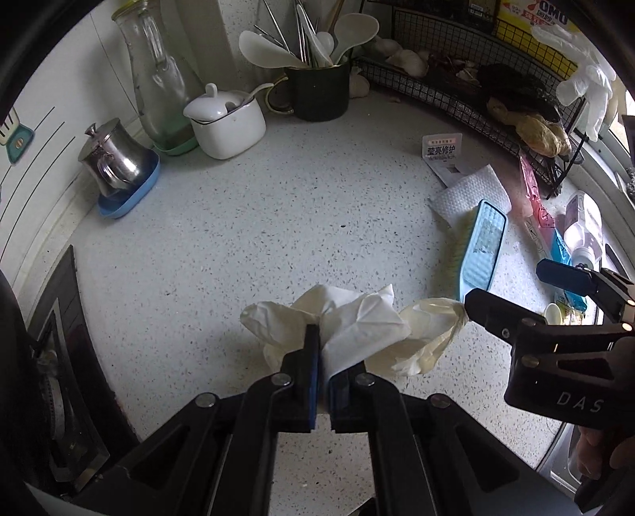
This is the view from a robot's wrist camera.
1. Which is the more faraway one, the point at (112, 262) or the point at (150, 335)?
the point at (112, 262)
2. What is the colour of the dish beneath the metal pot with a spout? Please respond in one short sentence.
The dish beneath the metal pot is blue.
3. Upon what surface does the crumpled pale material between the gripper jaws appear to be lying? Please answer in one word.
Countertop
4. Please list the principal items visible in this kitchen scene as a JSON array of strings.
["glass pitcher", "metal pot", "white lidded pot", "dark mug holding utensils", "black wire rack", "grater", "crumpled pale material", "clear bottle", "stove", "robotic gripper"]
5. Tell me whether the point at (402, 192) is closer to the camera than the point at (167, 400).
no
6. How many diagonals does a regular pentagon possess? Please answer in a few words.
Five diagonals
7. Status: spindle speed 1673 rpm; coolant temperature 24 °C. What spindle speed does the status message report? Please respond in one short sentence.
The reported spindle speed is 1673 rpm.
